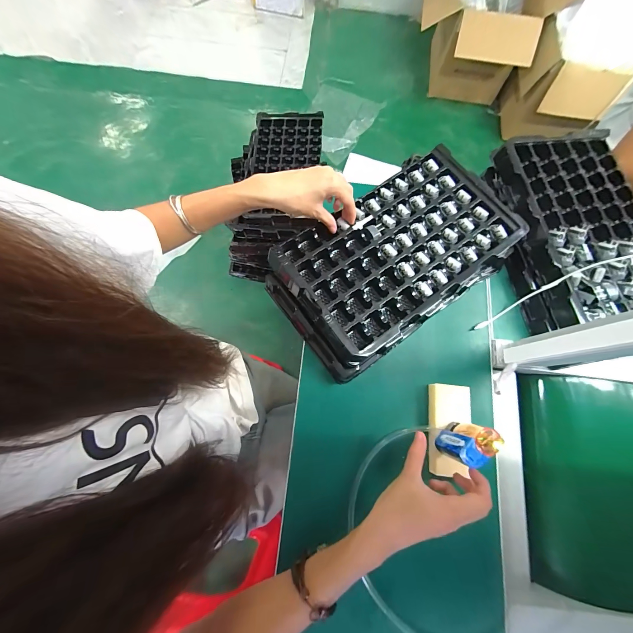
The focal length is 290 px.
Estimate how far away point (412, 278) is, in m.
0.423
